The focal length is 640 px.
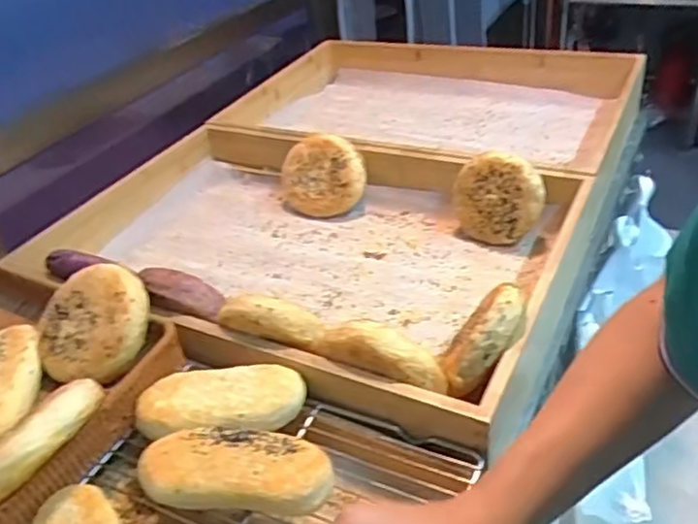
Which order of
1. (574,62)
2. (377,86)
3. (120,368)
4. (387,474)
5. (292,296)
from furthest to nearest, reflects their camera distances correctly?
(377,86) → (574,62) → (292,296) → (120,368) → (387,474)

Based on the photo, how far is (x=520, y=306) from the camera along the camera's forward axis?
553mm

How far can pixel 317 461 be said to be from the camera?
0.480 meters

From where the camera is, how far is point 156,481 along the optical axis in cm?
48.7

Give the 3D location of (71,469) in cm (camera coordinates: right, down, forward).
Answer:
(-22.7, 16.9, 52.1)

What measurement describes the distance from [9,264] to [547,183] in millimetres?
633

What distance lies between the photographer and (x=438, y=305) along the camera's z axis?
71.7 centimetres

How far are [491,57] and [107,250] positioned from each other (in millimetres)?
712

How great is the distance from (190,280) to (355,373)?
0.214 meters

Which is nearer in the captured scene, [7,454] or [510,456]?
[510,456]

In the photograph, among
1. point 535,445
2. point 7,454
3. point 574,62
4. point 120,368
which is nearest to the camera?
point 535,445

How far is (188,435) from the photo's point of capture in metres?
0.515

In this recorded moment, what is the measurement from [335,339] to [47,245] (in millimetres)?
477

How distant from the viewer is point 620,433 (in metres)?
0.382

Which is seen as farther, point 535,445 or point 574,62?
point 574,62

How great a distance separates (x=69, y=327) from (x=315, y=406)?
24.9cm

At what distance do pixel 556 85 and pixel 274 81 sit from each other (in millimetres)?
531

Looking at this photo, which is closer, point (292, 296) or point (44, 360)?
point (44, 360)

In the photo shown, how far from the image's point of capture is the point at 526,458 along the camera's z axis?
1.228 ft

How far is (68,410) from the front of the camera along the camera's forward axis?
0.475 meters

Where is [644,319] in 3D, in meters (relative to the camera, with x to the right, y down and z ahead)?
(0.186, 0.036, 0.403)

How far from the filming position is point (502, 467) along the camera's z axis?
38.1cm

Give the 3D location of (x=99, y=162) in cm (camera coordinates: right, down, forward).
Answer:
(-49.4, -19.6, 126.2)
